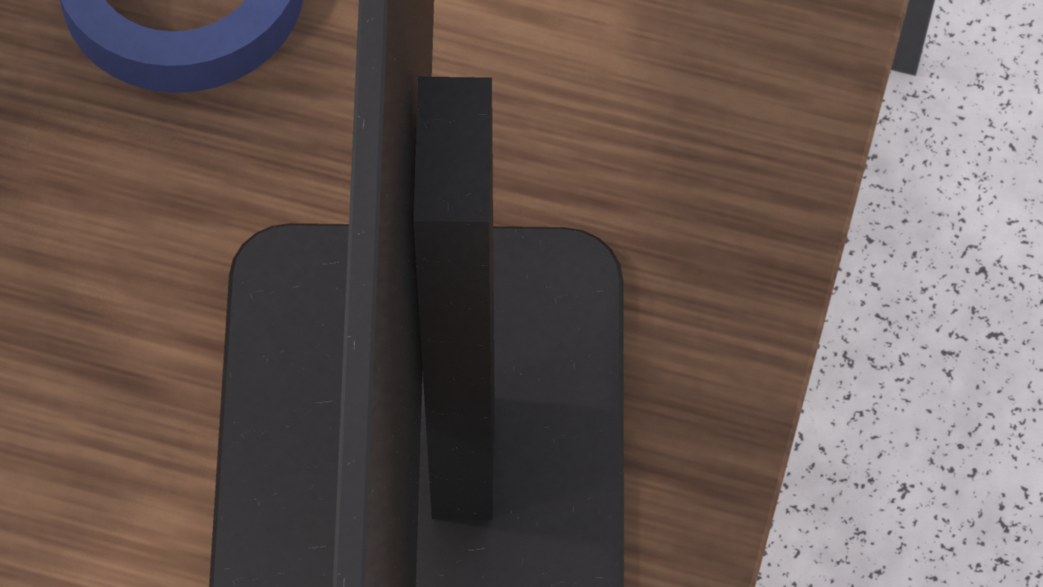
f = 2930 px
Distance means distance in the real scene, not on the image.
Distance (pixel <297, 292>, pixel <603, 445>) ... 0.15 meters.
distance from camera to pixel <223, 367> ... 1.24 meters.
pixel <297, 292> distance from viewpoint ... 1.25 meters.
pixel <448, 470> distance from lens ... 1.16 meters.
